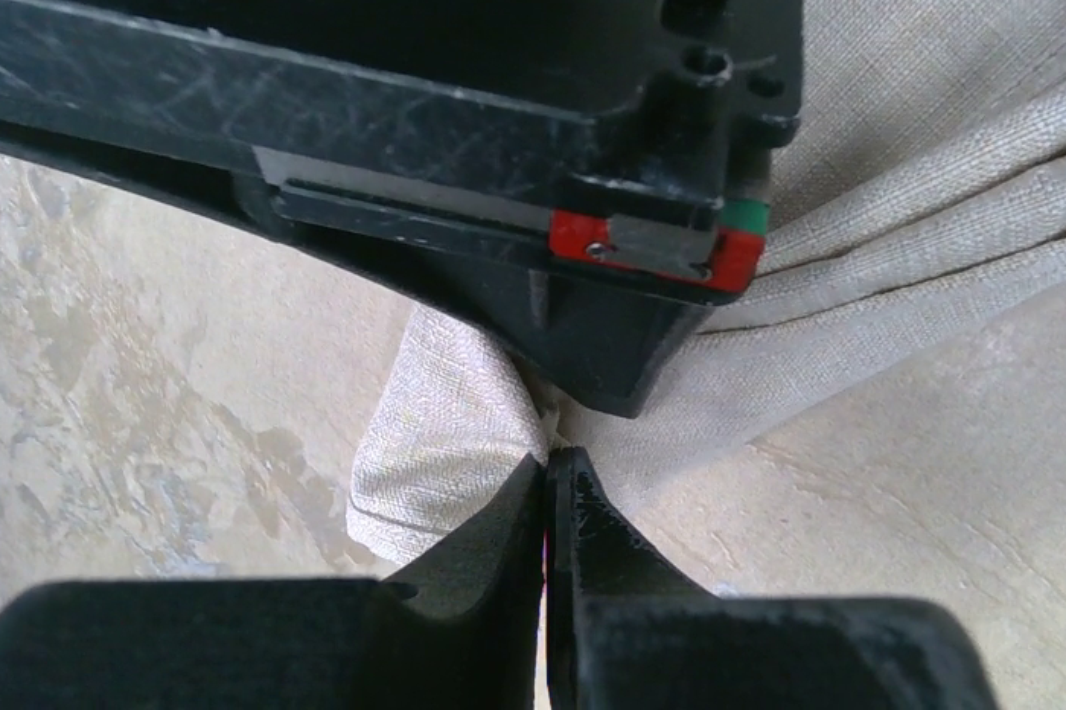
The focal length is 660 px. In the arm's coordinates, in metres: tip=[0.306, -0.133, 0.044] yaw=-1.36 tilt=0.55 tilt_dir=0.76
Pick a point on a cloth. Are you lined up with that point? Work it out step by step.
Cloth: pixel (1011, 147)
Spot straight below the gripper: (600, 401)
Gap right in the image ≈ 0.083 m
Gap up in the image ≈ 0.069 m
Image right, in the arm's axes = (cos(yaw), sin(yaw)) = (cos(-1.36), sin(-1.36)) = (0.209, -0.978)
Image up, in the arm's axes = (-sin(yaw), cos(yaw)) = (0.978, 0.209)
Move = gap right * image right + gap up * image up = 0.083 * (0.209, -0.978) + 0.069 * (0.978, 0.209) = (0.085, -0.067) m
Goal = tip + move = (0.306, -0.133) + (0.085, -0.067) = (0.391, -0.200) m
Distance to move = sqrt(0.085^2 + (-0.067)^2) = 0.108 m
Lined up (within 0.02 m)? 0.108 >= 0.02, so no
